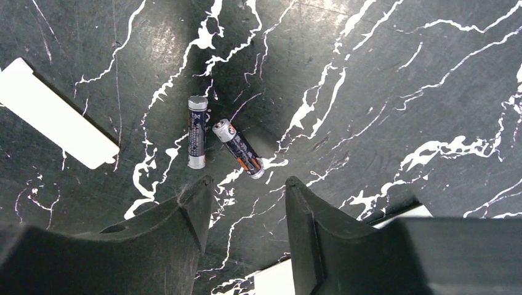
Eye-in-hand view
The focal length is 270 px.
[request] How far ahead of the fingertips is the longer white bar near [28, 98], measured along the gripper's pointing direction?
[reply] Around 2.5 centimetres.
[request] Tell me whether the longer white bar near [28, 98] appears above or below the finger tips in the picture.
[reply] Above.
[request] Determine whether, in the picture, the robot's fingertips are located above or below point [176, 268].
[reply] Above.
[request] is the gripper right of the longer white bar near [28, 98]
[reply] Yes.
